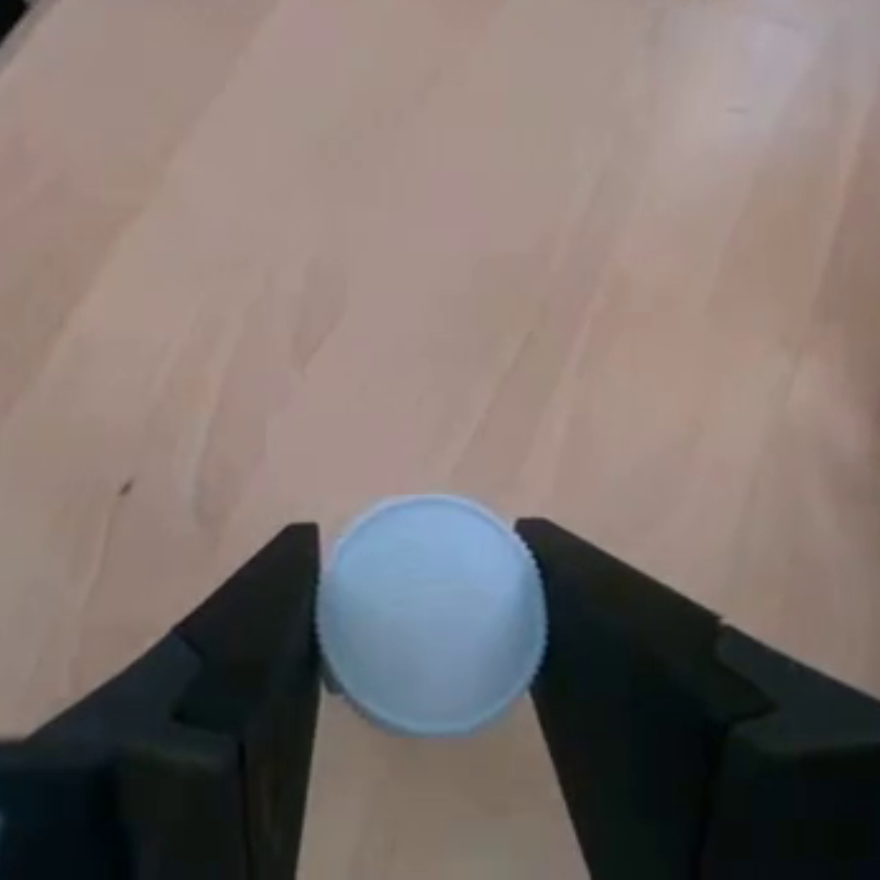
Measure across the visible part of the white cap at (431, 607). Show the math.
True span ≈ 2.6 cm
Edges: (431, 495), (431, 736)
Span in the image = 736 - 495 = 241 px
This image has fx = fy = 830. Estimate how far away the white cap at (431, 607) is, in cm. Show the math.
Depth = focal length × true span / span in the image = 830 × 2.6 / 241 = 9.0 cm
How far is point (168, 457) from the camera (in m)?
0.162
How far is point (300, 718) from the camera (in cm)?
9.0
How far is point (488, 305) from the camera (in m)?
0.178
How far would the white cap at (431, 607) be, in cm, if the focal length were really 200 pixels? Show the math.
Depth = focal length × true span / span in the image = 200 × 2.6 / 241 = 2.2 cm
